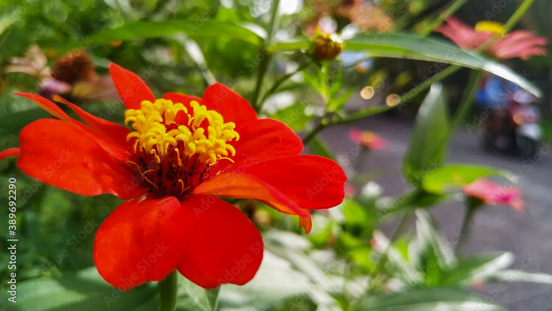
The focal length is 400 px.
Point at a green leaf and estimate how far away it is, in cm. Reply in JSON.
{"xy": [419, 52], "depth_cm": 9.3}
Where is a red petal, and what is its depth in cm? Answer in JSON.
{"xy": [72, 161], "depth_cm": 6.4}
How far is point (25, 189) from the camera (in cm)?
11.9
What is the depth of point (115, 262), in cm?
5.8
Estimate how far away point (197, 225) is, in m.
0.064
